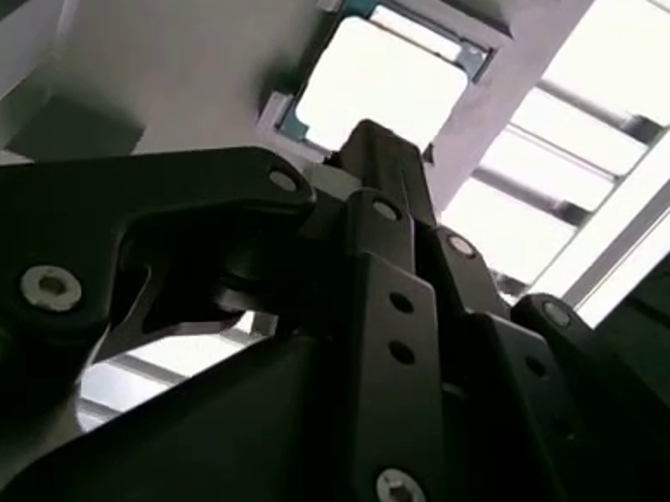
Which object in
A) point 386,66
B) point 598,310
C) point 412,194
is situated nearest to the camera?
point 412,194

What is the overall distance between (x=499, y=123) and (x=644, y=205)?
2.69 inches

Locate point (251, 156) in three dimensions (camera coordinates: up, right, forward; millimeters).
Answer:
(17, -15, 122)

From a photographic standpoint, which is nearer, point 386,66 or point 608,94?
point 386,66

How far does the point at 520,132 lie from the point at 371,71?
2.55 inches

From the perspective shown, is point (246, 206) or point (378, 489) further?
point (246, 206)

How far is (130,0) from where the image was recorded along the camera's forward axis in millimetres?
207

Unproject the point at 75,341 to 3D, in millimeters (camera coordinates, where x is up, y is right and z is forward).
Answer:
(-10, -27, 73)

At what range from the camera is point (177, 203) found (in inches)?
3.91

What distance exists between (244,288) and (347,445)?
49 mm

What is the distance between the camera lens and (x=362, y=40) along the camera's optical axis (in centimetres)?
19.6

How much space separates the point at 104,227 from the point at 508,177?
7.31 inches

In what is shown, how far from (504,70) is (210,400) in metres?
0.171

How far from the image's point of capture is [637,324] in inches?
53.74

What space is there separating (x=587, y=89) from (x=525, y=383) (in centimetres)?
16.2

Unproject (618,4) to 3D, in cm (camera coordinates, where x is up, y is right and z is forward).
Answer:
(7.6, 8.8, 20.7)

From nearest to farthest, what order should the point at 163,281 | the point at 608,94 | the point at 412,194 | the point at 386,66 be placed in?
the point at 163,281 → the point at 412,194 → the point at 386,66 → the point at 608,94

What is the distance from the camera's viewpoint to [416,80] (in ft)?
0.665

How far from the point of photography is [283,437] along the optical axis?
76mm

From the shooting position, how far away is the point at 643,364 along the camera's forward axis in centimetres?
143.6

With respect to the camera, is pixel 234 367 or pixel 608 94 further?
pixel 608 94

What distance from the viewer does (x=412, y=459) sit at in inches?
2.83

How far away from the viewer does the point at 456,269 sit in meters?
0.125
